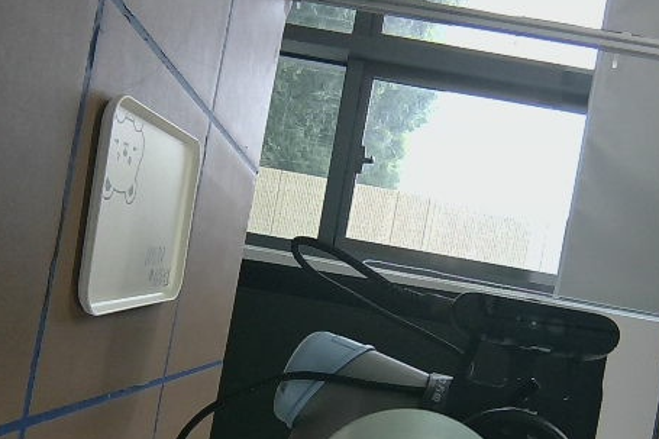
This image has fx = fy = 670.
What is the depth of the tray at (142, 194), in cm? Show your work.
Actual span ≈ 22.1 cm
Edge pixels: (127, 309), (154, 114)
Span in pixels = √((154 - 127)² + (309 - 114)²) = 197 px
Depth = focal length · actual span / span in pixels = 670 · 22.1 / 197 = 75.2 cm
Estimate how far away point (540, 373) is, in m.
0.370
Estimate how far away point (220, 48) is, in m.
0.980
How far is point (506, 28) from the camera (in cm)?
136.6
